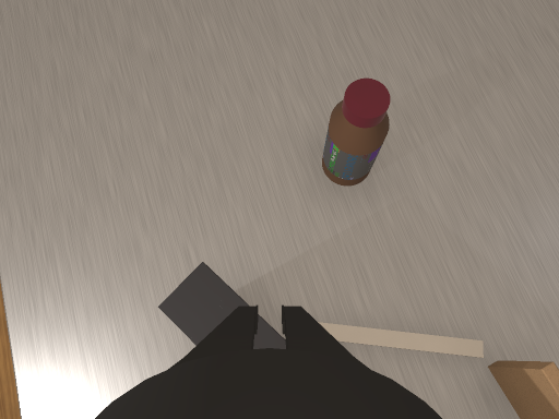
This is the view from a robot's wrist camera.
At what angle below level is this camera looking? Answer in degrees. approximately 72°
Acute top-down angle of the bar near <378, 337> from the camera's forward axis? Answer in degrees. approximately 82°
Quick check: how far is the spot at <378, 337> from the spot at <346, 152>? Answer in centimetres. approximately 14.3 cm
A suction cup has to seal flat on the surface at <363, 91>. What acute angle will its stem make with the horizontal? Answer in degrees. approximately 90°
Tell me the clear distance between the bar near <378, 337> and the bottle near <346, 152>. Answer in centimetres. approximately 11.6 cm
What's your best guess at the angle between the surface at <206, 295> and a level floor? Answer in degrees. approximately 0°
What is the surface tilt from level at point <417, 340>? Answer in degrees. approximately 0°
